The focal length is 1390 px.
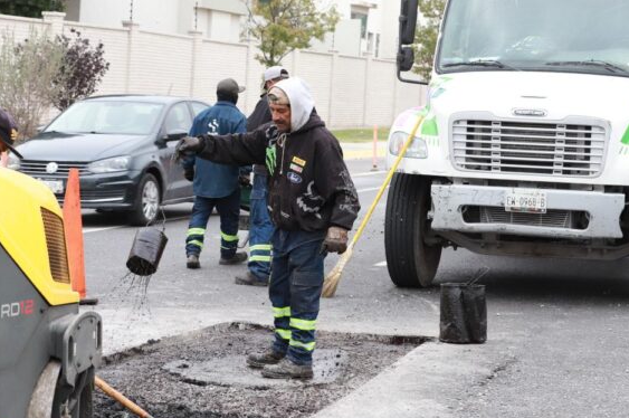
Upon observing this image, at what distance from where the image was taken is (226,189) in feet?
43.0

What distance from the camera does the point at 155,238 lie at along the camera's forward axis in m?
6.67

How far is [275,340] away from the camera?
846 centimetres

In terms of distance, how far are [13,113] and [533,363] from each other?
687 inches

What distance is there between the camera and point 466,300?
9.25 metres

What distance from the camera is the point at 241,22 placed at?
5284cm

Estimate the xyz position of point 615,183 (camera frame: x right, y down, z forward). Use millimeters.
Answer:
(2337, -195, 10814)

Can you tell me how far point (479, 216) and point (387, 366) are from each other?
9.07ft

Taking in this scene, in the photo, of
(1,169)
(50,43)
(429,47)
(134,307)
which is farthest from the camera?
(429,47)

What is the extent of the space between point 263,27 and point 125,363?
125ft

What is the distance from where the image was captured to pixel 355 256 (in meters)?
14.5

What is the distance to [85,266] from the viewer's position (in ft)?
42.0

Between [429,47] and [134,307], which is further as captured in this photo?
[429,47]

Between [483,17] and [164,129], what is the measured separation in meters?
6.12

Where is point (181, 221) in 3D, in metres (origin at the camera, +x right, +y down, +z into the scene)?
(-1.67, 0.16, 17.44)

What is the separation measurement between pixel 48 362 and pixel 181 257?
897cm

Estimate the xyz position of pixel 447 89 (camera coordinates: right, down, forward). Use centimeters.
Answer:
(111, -100, 1164)

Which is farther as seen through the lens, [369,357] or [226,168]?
[226,168]

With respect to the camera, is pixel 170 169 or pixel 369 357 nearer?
pixel 369 357

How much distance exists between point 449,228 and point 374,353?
2.21 metres

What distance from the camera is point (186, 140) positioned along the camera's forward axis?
8199 millimetres

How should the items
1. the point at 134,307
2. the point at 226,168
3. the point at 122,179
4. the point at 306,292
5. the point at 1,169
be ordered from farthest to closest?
the point at 122,179 > the point at 226,168 > the point at 134,307 > the point at 306,292 > the point at 1,169

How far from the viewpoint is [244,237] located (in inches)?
608
